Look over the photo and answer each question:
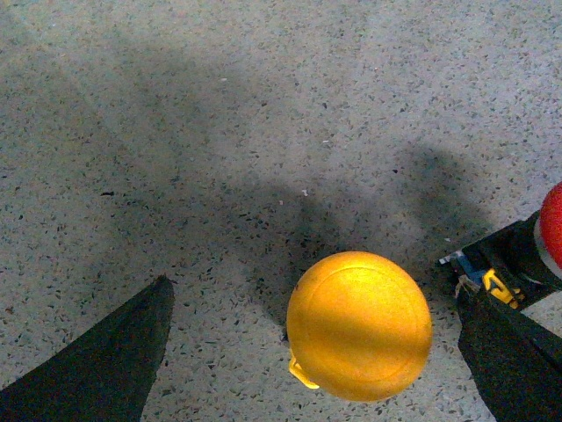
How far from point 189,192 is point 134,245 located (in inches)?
1.48

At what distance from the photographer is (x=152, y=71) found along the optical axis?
215 millimetres

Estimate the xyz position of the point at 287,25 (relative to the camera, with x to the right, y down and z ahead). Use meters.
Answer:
(0.004, -0.125, 0.229)

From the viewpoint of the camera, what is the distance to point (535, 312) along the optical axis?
0.159 metres

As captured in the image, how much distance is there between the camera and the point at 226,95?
0.208 metres

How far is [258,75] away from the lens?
21.3 centimetres

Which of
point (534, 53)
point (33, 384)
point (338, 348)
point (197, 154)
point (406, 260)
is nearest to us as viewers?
point (33, 384)

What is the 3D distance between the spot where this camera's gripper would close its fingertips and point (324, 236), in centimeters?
7.4

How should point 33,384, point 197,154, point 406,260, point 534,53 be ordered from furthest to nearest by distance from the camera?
point 534,53
point 197,154
point 406,260
point 33,384

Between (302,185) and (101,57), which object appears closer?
(302,185)

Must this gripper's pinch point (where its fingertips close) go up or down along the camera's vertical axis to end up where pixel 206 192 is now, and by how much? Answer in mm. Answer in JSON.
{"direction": "up", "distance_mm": 33}

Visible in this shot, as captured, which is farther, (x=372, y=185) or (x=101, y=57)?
(x=101, y=57)

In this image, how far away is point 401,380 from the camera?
0.084 m

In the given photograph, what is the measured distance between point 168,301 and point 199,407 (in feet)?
0.251

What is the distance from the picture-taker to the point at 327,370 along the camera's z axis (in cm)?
8.5

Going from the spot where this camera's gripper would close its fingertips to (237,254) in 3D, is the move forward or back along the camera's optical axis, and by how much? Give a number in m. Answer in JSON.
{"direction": "forward", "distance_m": 0.069}

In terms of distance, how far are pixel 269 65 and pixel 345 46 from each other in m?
0.051

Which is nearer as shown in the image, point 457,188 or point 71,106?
point 457,188

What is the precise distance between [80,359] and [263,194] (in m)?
0.126

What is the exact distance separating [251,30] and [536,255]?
0.670 ft

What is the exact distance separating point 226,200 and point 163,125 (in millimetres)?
61

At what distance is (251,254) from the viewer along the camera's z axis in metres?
0.171

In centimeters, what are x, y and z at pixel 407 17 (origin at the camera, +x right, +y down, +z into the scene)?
(8.4, -13.2, 23.1)

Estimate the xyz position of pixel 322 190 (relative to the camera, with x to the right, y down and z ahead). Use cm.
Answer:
(2.2, -1.3, 18.3)

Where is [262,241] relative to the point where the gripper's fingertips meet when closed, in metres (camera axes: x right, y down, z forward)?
(-0.018, -0.009, 0.072)

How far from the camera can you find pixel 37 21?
9.18 inches

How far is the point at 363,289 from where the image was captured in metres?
0.090
